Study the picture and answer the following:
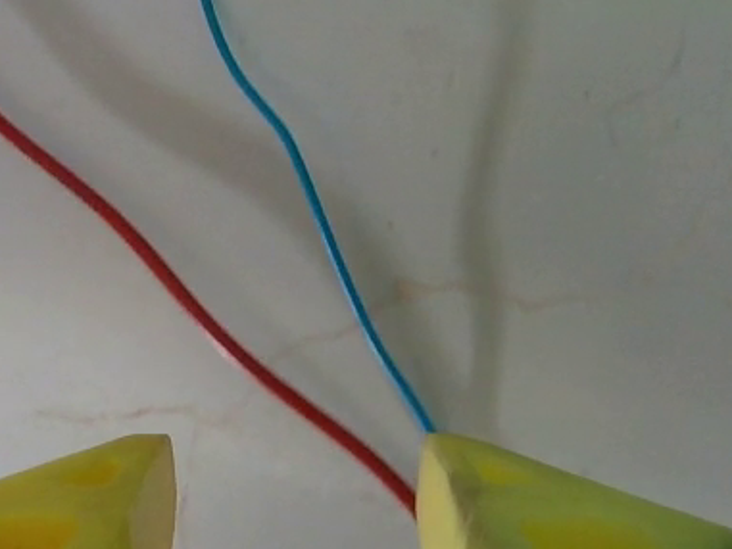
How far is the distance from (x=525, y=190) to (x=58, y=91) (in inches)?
3.53

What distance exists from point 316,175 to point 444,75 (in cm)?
2.8

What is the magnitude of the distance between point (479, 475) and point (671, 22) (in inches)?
2.99

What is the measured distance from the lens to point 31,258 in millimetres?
148

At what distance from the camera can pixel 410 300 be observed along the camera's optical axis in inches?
5.24

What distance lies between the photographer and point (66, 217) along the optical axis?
0.145 m

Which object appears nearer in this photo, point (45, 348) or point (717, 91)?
point (717, 91)

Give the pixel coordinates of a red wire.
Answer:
(60, 173)

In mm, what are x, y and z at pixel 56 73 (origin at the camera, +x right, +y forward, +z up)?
(-60, 139, 39)

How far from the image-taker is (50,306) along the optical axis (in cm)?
14.9

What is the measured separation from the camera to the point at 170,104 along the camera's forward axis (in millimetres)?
135

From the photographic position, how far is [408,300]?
0.437ft

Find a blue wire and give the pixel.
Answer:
(252,89)

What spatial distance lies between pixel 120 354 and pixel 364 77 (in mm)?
72

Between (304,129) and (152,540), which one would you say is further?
(304,129)

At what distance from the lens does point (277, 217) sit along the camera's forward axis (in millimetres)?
135

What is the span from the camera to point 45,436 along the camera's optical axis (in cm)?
15.6

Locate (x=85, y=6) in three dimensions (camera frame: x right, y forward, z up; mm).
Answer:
(-53, 135, 51)

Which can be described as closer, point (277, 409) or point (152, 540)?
point (152, 540)
